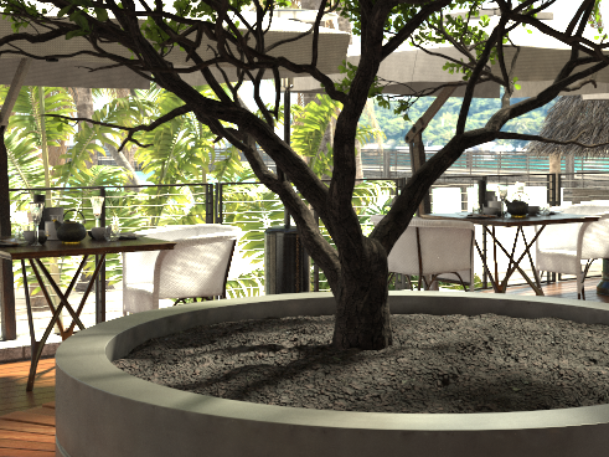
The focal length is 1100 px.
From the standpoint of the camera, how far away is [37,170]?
13.5 m

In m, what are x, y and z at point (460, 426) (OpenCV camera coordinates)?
(0.25, 0.32, 1.82)

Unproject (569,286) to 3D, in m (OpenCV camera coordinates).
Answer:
(2.35, 0.51, 9.76)

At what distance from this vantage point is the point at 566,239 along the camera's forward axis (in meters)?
8.64

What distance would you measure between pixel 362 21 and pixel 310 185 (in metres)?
0.50

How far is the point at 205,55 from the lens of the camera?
5.30 metres

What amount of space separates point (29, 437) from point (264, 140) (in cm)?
109

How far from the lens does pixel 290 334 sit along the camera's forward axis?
2750 millimetres

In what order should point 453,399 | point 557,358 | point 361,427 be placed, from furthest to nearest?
point 557,358, point 453,399, point 361,427

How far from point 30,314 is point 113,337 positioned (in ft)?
11.8

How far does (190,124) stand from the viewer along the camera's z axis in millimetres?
14846

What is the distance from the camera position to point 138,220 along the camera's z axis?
44.1 ft

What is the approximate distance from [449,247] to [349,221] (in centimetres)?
504

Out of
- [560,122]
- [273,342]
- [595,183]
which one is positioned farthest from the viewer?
[595,183]

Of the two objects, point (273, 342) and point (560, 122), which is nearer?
point (273, 342)

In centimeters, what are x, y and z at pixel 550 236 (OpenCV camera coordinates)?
(191, 6, 855)

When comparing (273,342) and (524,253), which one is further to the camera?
(524,253)

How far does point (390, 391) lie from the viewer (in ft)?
7.08

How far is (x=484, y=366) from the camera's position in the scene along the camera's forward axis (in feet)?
7.56

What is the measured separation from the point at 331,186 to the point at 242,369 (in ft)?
1.40

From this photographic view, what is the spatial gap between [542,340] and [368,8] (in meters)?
1.02

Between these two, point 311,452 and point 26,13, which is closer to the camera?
point 311,452

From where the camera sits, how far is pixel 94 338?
103 inches
